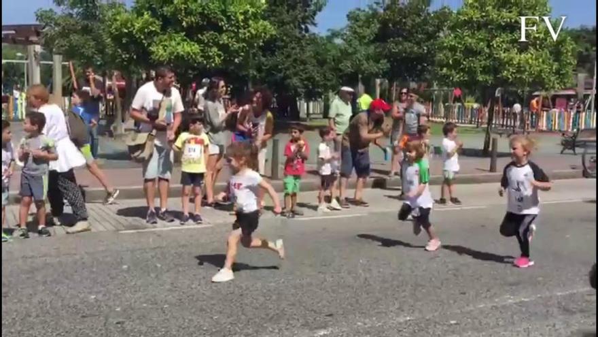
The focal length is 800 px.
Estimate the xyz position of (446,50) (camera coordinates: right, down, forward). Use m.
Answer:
(3.55, -2.82, 19.20)

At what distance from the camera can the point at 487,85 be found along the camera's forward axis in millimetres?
18938

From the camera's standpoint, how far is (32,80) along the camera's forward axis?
14.2 m

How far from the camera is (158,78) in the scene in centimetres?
930

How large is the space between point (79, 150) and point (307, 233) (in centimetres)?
314

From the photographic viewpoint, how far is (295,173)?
10.3 metres

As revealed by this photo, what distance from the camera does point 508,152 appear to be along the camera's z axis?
20.8 meters

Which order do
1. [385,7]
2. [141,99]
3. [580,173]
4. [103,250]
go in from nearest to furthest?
[103,250]
[141,99]
[580,173]
[385,7]

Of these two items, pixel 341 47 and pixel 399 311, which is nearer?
pixel 399 311

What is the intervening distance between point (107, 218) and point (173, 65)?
773 cm

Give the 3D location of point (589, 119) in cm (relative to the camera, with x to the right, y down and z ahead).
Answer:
(822, -138, 2264)

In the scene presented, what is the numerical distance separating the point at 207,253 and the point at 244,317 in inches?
89.9

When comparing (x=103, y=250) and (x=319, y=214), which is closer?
(x=103, y=250)

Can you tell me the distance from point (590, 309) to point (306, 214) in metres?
5.08

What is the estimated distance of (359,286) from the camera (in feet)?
21.6

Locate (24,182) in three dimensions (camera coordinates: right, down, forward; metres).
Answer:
(-2.90, 0.15, 8.45)

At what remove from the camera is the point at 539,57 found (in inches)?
730

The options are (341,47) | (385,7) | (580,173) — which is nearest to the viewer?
(580,173)

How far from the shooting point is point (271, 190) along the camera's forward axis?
689cm

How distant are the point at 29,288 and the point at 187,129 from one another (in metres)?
3.92

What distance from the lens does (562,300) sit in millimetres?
6223

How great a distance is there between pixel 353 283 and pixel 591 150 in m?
10.8
